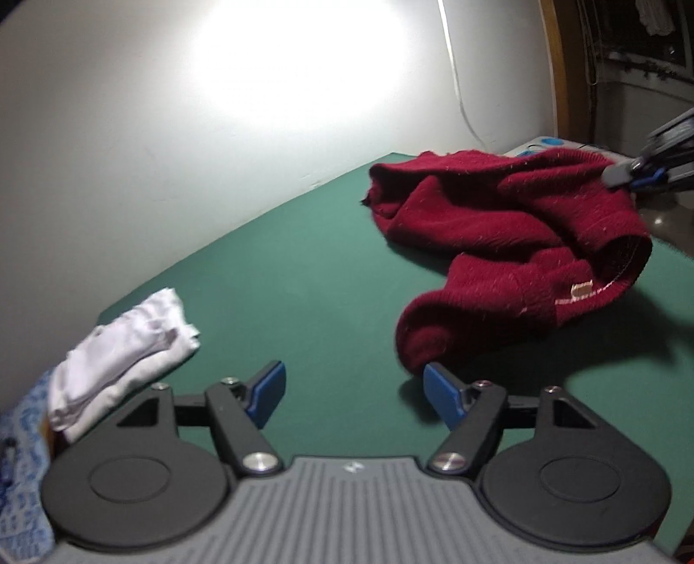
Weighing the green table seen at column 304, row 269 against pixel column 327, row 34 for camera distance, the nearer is the green table seen at column 304, row 269.
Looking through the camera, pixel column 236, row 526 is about 0.042 m away.
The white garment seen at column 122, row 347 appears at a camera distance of 0.340 m.
